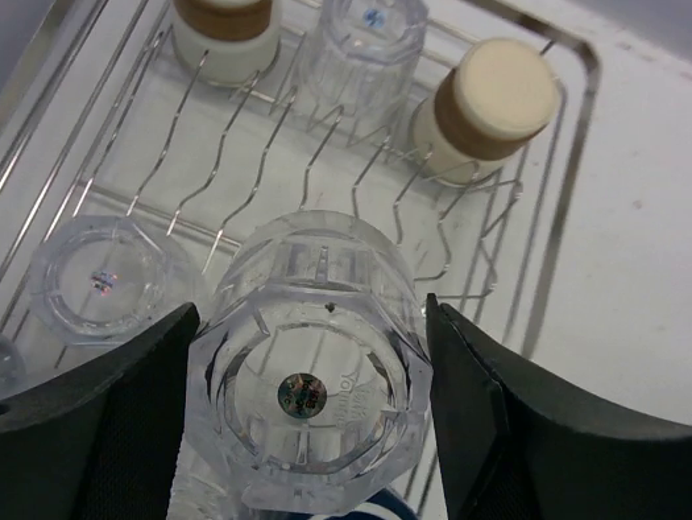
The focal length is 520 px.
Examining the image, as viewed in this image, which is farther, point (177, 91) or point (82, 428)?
point (177, 91)

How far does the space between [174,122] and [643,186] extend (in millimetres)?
393

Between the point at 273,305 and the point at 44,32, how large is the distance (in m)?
0.360

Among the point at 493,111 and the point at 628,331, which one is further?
the point at 628,331

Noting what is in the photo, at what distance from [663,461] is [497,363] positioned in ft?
0.176

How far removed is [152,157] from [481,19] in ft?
0.988

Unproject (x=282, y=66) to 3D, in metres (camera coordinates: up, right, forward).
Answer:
(0.152, -0.050, 0.401)

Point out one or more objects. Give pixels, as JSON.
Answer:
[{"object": "clear ridged tumbler", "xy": [310, 376]}]

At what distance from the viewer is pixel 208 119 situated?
383 millimetres

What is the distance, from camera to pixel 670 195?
44.7cm

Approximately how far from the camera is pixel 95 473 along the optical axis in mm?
83

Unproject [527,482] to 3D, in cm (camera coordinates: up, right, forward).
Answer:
(-3.5, 2.8, 8.0)

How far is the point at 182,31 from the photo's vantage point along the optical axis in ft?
1.054

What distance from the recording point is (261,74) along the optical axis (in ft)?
1.210

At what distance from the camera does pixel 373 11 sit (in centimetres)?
29.2

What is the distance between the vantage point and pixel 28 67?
365mm

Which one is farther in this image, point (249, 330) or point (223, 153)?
point (223, 153)

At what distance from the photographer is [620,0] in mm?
478
